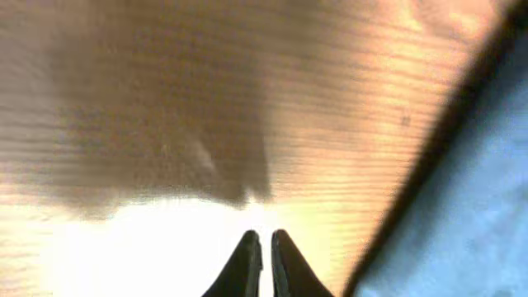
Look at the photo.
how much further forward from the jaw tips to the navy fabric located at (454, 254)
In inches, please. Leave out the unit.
1.7
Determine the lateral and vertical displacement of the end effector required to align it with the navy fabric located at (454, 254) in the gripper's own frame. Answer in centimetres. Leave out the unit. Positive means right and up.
+11.2, -5.3
